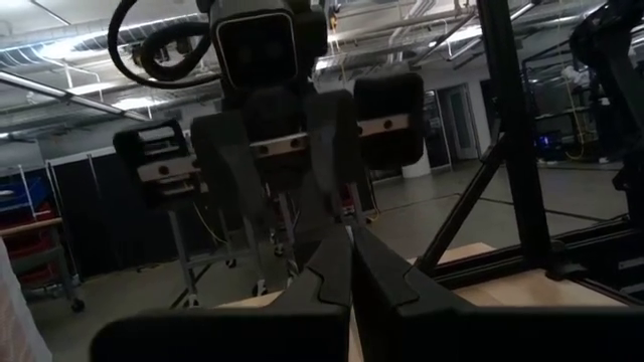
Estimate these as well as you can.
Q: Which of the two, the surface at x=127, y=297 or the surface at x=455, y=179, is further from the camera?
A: surface at x=455, y=179
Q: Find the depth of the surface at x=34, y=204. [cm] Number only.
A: 370
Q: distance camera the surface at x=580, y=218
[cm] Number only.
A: 275
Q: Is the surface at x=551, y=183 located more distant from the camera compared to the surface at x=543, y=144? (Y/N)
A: N
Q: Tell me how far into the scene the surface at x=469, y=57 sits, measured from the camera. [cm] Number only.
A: 535
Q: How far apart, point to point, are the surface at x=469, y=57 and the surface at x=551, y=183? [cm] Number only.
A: 248
